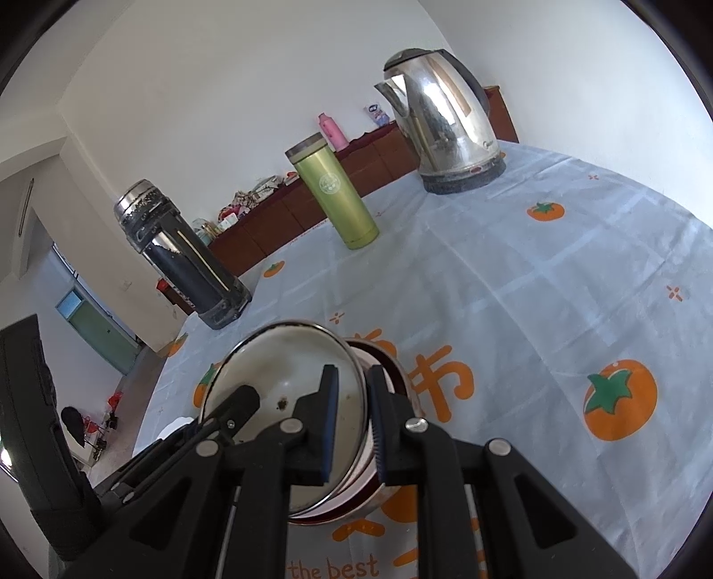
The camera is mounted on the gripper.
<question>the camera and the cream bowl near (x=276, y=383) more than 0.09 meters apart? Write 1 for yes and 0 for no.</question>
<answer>1</answer>
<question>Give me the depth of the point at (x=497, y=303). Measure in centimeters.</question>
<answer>21.0</answer>
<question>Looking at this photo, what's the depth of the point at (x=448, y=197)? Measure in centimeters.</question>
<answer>39.0</answer>
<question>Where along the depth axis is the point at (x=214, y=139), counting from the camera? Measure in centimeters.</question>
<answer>192.2</answer>
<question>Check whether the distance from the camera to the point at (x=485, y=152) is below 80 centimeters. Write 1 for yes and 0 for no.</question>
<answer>1</answer>
